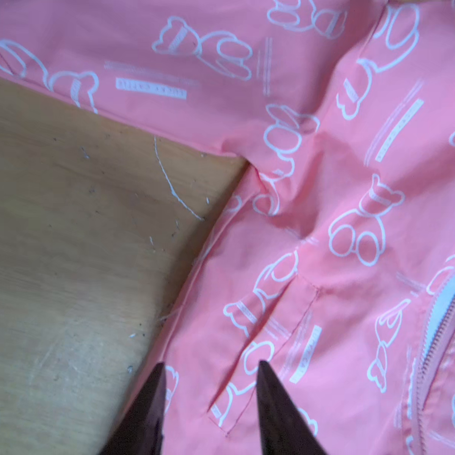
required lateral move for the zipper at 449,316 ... right
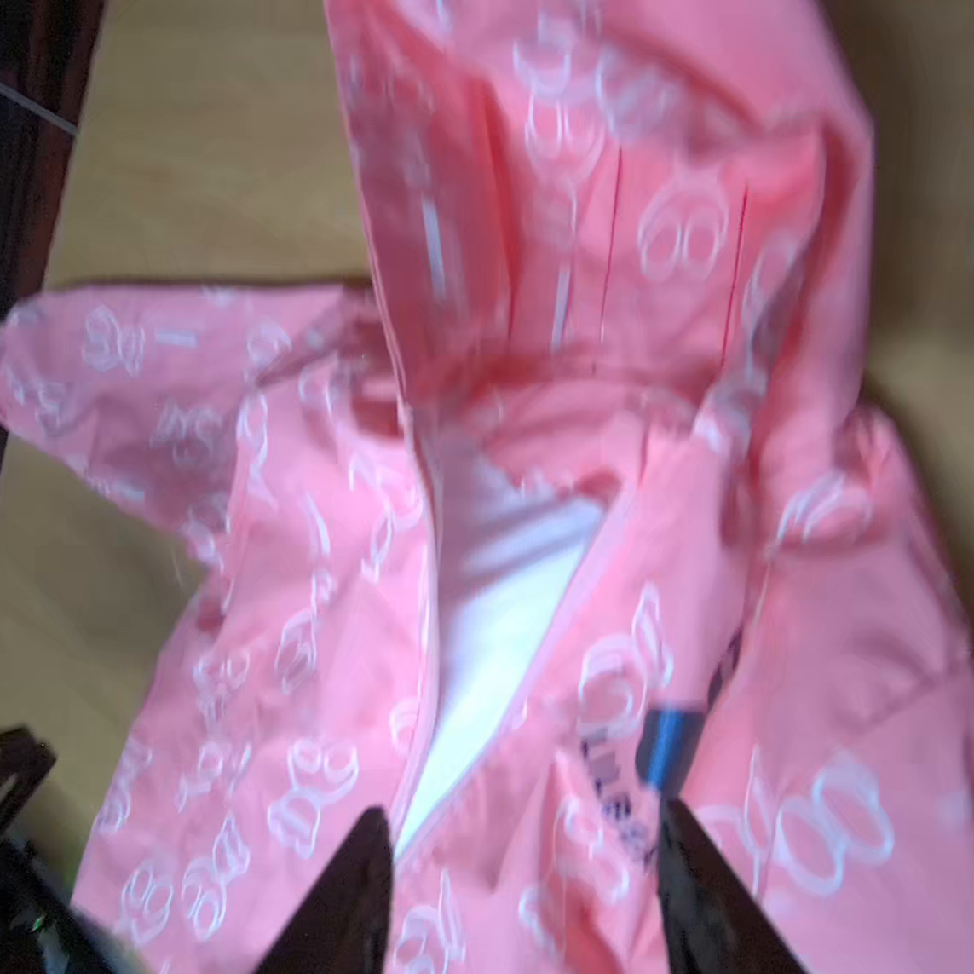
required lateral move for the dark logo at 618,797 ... right
